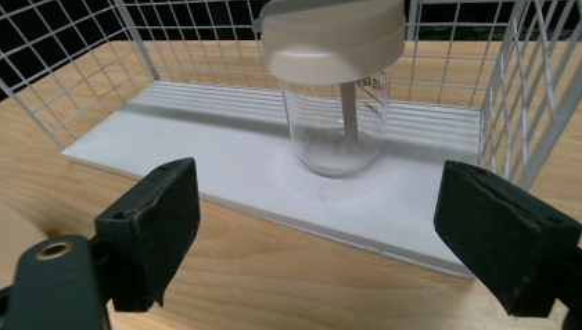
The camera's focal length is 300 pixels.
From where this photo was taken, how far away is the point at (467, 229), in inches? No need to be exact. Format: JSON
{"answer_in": 3}

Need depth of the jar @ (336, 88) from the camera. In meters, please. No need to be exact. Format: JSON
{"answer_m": 0.17}

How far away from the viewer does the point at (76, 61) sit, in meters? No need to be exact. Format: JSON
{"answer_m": 0.58}

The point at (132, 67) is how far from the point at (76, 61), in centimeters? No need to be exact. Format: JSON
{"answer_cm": 16}

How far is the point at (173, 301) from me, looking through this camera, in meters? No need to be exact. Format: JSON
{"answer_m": 0.20}

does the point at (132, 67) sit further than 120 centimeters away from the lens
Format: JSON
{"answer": false}

